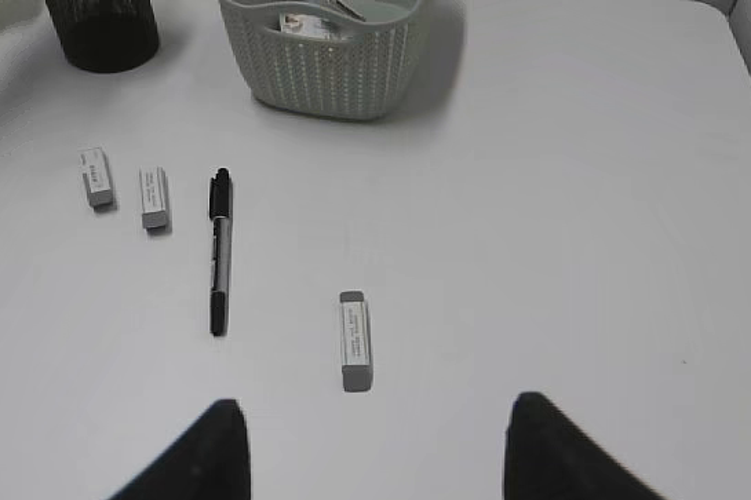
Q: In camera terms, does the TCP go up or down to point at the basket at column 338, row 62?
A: up
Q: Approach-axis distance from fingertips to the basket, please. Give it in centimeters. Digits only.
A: 40.1
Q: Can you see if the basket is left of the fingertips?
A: Yes
